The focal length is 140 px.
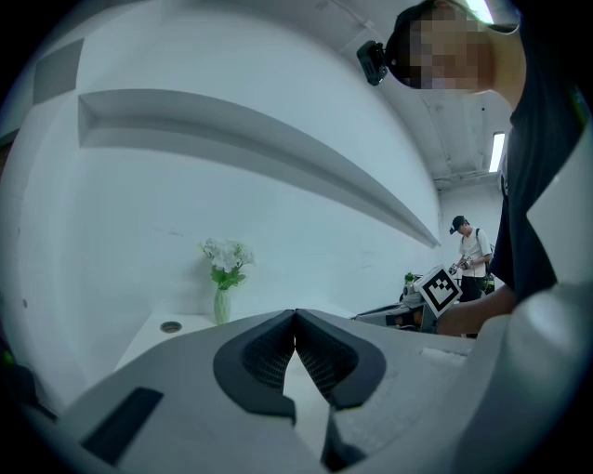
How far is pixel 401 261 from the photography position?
1303mm

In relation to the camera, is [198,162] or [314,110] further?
[314,110]

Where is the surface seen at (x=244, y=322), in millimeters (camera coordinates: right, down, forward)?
(-33, 55, 78)

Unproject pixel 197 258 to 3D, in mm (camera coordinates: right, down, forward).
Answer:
(-352, 78, 438)

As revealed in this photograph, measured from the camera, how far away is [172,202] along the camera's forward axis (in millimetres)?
396

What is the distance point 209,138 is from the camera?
0.46 m

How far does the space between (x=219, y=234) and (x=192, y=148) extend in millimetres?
369

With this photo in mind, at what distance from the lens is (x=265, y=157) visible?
1.906ft

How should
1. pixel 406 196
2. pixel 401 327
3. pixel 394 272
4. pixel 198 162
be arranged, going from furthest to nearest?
pixel 394 272, pixel 406 196, pixel 198 162, pixel 401 327

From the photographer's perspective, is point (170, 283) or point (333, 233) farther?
point (333, 233)

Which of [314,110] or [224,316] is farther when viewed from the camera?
[314,110]

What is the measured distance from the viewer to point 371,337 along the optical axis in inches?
2.26

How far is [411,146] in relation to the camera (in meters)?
1.53

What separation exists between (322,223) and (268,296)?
45.0 cm

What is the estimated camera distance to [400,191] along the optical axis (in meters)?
0.99

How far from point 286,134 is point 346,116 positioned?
1.569ft

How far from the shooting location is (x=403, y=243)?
4.416ft

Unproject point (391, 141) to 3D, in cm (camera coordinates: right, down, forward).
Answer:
(91.3, -91.6, 104.0)

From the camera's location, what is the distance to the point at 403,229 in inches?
53.41

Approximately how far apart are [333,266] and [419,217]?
1.40m

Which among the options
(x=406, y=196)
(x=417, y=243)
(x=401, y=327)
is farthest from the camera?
(x=417, y=243)

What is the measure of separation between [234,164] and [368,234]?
0.94 metres

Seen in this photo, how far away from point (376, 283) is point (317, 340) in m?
1.19
